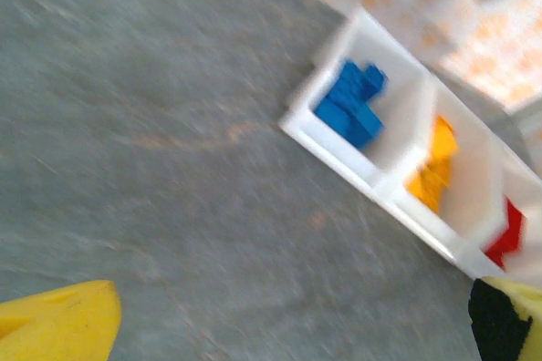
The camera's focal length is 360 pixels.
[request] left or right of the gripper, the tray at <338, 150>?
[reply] Right
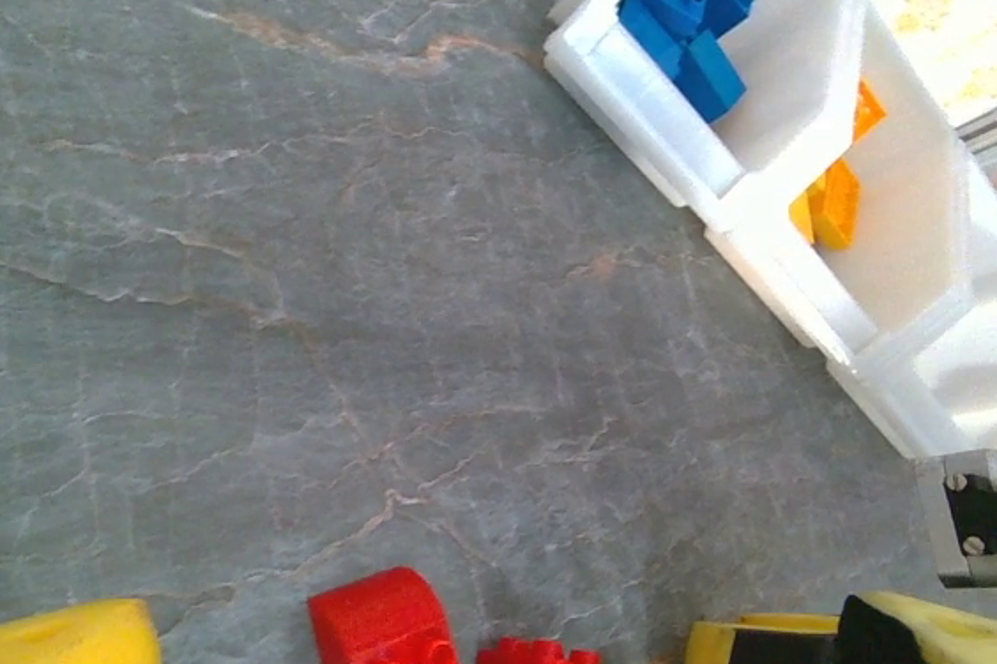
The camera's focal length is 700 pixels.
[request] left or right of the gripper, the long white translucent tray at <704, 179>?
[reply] Right
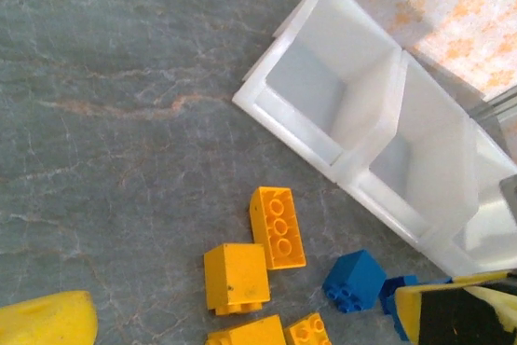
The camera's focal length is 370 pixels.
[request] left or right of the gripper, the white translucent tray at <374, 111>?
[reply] Right
